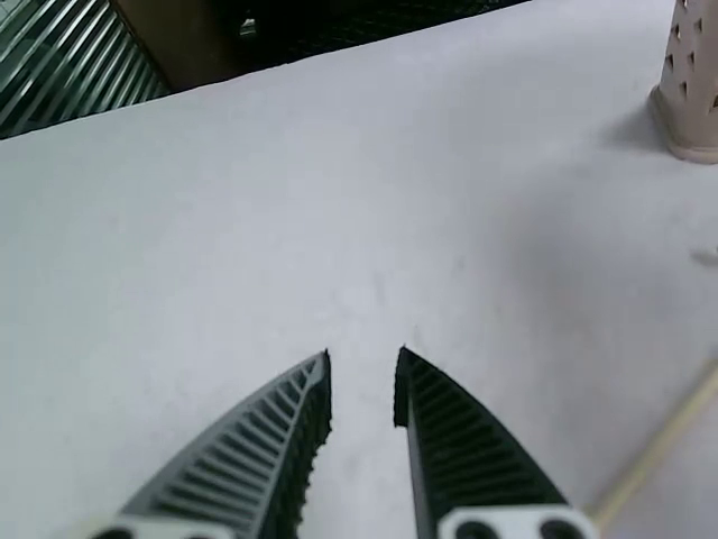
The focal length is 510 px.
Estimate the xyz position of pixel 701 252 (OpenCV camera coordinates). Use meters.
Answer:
(0.156, -0.008, 0.232)

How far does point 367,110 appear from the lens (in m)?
0.371

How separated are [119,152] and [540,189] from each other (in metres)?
0.337

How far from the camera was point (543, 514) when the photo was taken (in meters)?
0.077

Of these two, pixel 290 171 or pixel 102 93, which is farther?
pixel 102 93

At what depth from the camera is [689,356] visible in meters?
0.205

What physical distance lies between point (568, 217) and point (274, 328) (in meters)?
0.165

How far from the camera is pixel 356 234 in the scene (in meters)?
0.296

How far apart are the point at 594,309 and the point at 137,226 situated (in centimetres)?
29.4

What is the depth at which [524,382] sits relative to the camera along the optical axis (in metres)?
0.216

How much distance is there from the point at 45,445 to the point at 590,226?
298 mm

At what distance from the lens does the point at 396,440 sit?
0.701ft

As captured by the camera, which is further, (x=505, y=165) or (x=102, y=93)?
(x=102, y=93)

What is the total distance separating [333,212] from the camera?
0.312m

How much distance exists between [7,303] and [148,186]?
0.122 m

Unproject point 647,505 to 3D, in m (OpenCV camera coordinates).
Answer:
(0.101, 0.082, 0.177)

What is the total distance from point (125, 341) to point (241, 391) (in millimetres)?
88

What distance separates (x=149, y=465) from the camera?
0.237 m

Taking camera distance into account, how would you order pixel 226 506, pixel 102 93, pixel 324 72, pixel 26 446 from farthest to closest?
pixel 102 93 → pixel 324 72 → pixel 26 446 → pixel 226 506

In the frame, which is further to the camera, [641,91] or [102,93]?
[102,93]

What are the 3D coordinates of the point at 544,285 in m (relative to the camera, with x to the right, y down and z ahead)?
(0.088, 0.007, 0.243)

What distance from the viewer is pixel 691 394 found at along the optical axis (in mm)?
196

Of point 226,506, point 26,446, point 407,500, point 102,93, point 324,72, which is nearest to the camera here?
point 226,506
